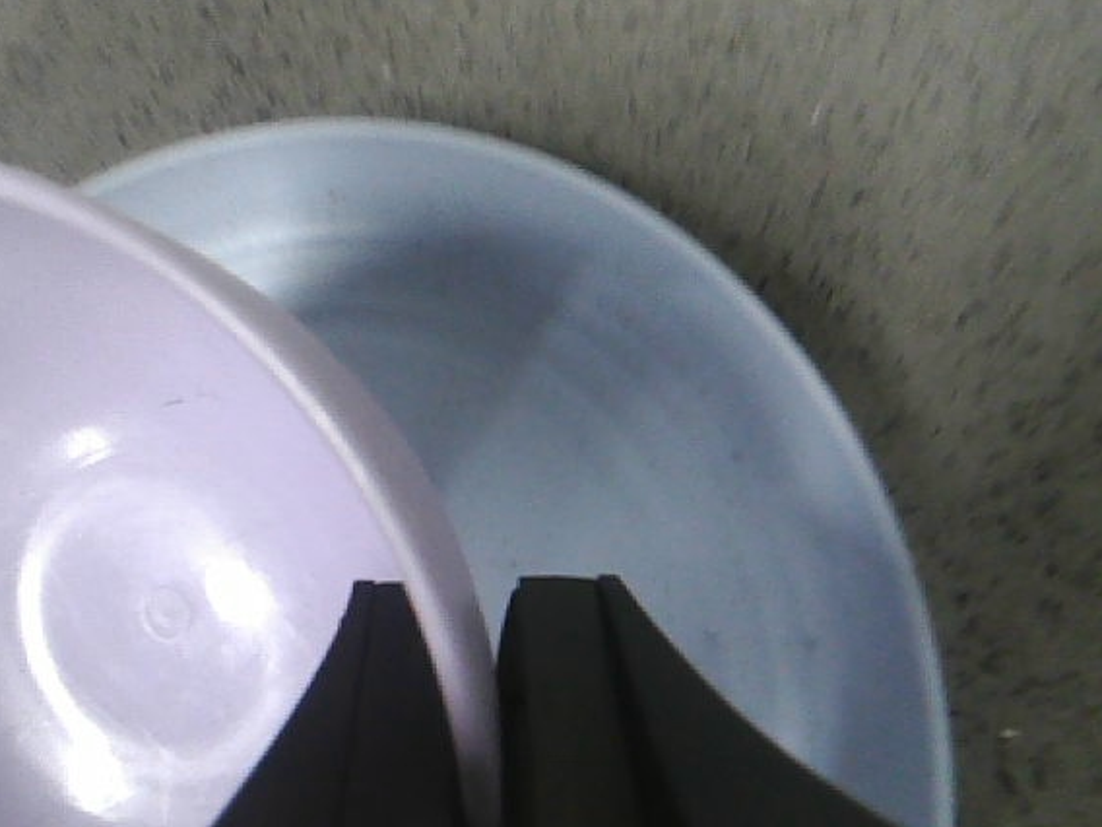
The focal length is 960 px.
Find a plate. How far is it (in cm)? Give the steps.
Pixel: (612, 414)
Opposite edges: (306, 120), (952, 824)
Span in the image = sqrt((952 - 306)^2 + (824 - 120)^2) = 955 px
True span: about 16.5 cm
Depth = focal length * true span / span in the image = 960 * 16.5 / 955 = 16.6 cm
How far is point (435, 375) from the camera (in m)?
0.193
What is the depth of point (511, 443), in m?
0.187
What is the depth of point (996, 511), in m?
0.171
